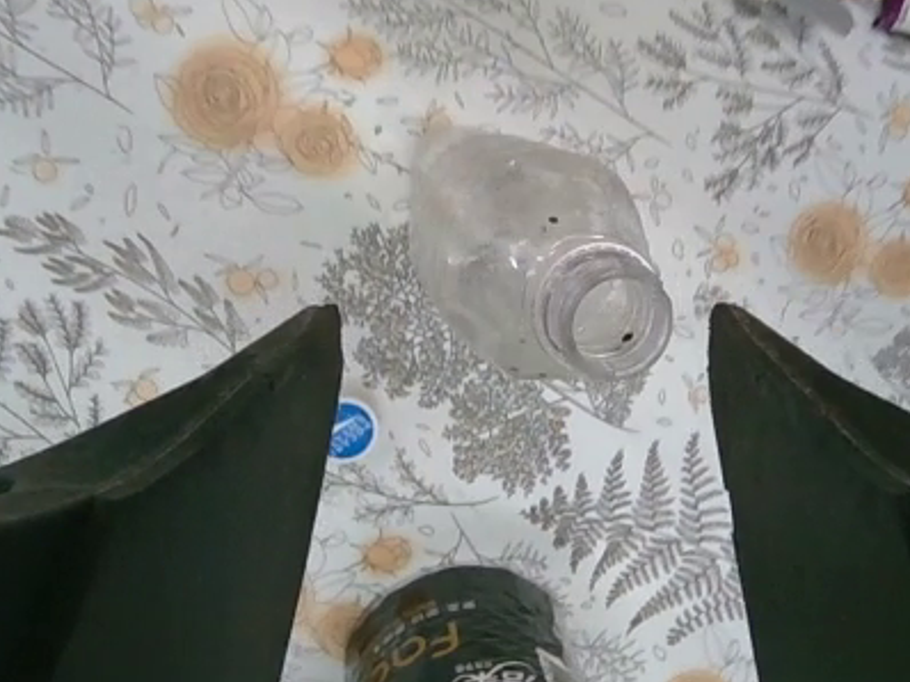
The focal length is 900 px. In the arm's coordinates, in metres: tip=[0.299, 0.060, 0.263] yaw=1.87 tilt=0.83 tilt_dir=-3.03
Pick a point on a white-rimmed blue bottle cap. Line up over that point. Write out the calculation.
White-rimmed blue bottle cap: pixel (355, 429)
Going straight down, the gripper lands at: (464, 264)
Error right in the picture ≈ -0.029 m
Error up in the picture ≈ -0.087 m
Picture right, in the arm's axes = (cos(yaw), sin(yaw)) = (cos(1.87), sin(1.87)) = (-0.295, 0.956)
Picture up, in the arm's axes = (-sin(yaw), cos(yaw)) = (-0.956, -0.295)
Move = error right × picture right + error up × picture up = -0.029 × (-0.295, 0.956) + (-0.087) × (-0.956, -0.295) = (0.092, -0.002) m
New position = tip + move = (0.299, 0.060) + (0.092, -0.002) = (0.391, 0.058) m
Distance to move = √(0.092² + (-0.002)²) = 0.092 m
Lined up already (within 0.02 m)? 0.092 ≥ 0.02, so no
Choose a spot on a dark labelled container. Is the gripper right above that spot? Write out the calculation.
Dark labelled container: pixel (456, 657)
Going straight down, the gripper lands at: (464, 264)
Error right in the picture ≈ 0.007 m
Error up in the picture ≈ -0.163 m
Picture right, in the arm's axes = (cos(yaw), sin(yaw)) = (cos(1.87), sin(1.87)) = (-0.295, 0.956)
Picture up, in the arm's axes = (-sin(yaw), cos(yaw)) = (-0.956, -0.295)
Move = error right × picture right + error up × picture up = 0.007 × (-0.295, 0.956) + (-0.163) × (-0.956, -0.295) = (0.154, 0.055) m
New position = tip + move = (0.299, 0.060) + (0.154, 0.055) = (0.453, 0.115) m
Distance to move = √(0.154² + 0.055²) = 0.164 m
Lined up (within 0.02 m)? 0.164 ≥ 0.02, so no
